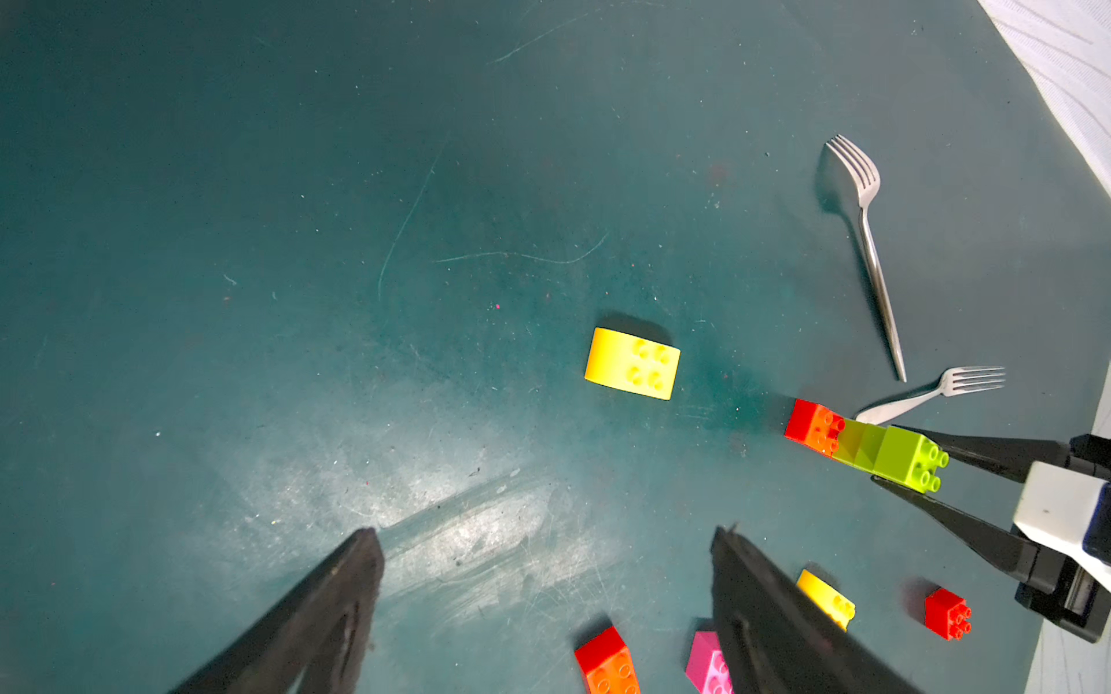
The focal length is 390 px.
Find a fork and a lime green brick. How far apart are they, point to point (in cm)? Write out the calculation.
Fork: at (966, 379), depth ≈ 40.7 cm
Lime green brick: at (908, 458), depth ≈ 24.8 cm
Gap in the image plane ≈ 21.0 cm
Depth gap = 40.7 - 24.8 = 15.9 cm
Distance = √(gap in the image plane² + depth gap²) = √(21.0² + 15.9²) = 26.3 cm
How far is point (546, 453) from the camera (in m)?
0.243
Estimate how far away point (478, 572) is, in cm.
23.2
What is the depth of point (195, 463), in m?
0.180
